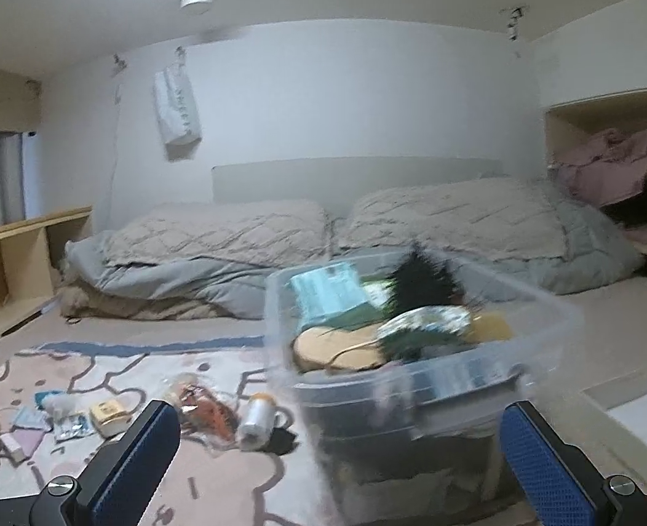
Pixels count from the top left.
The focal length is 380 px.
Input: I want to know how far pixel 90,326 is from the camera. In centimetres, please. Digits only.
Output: 89.4
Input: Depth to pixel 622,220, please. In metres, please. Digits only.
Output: 1.076
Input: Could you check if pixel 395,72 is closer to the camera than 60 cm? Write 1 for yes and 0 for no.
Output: 0
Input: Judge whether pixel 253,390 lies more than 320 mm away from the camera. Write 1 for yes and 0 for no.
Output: 1
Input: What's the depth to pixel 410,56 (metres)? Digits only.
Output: 1.306
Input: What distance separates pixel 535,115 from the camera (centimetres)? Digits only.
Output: 137.1
